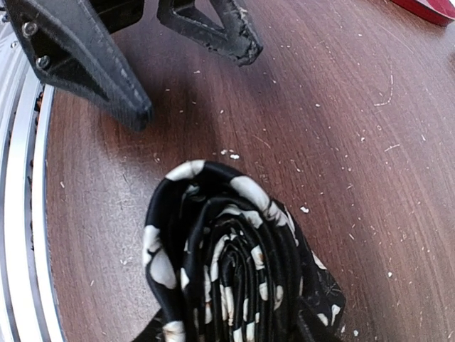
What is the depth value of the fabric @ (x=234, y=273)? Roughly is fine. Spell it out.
Nine centimetres

